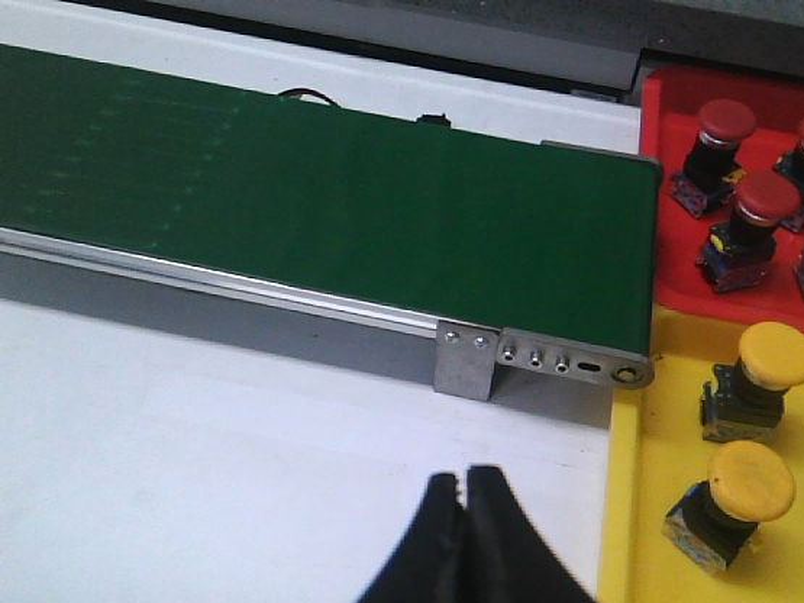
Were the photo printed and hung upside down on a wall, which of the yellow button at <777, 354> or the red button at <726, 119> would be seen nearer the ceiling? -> The yellow button.
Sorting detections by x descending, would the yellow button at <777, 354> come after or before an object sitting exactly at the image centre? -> Before.
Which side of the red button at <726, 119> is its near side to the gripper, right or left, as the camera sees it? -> Left.
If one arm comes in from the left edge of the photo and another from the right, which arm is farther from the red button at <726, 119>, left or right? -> Left.
